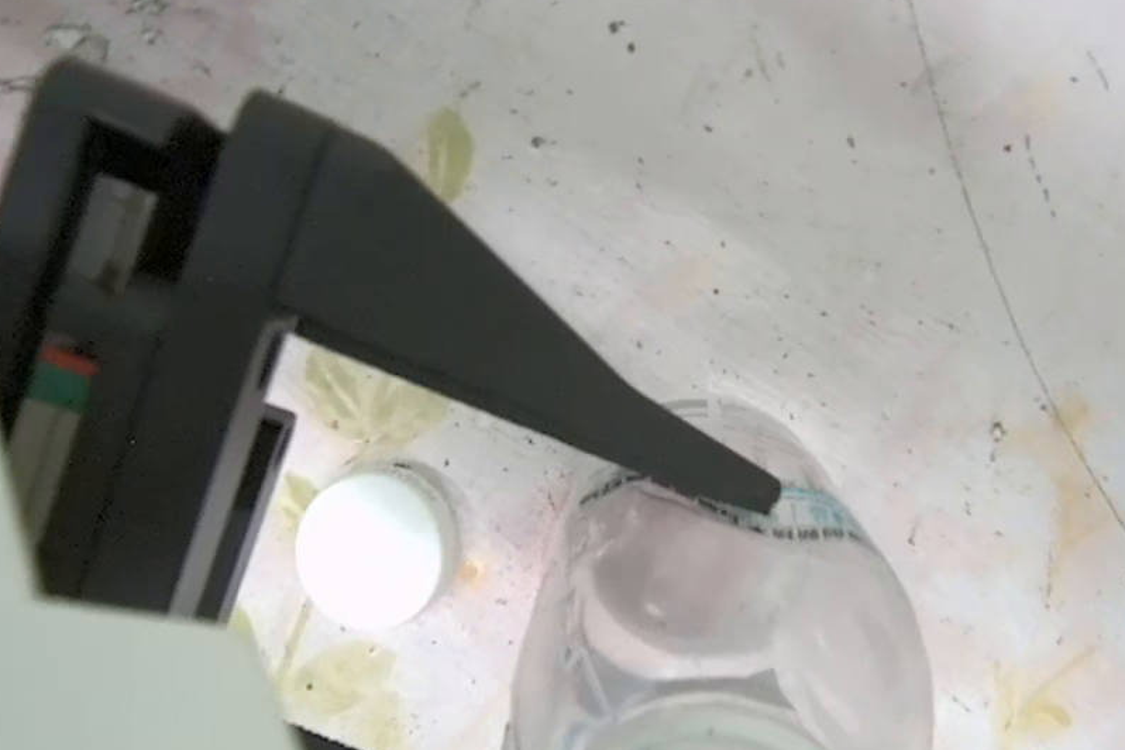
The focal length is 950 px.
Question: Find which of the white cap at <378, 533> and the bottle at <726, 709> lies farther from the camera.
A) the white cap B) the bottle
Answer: A

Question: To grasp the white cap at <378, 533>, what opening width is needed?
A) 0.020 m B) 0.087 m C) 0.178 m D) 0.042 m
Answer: D

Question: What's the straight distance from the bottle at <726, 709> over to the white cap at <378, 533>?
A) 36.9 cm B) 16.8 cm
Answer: B

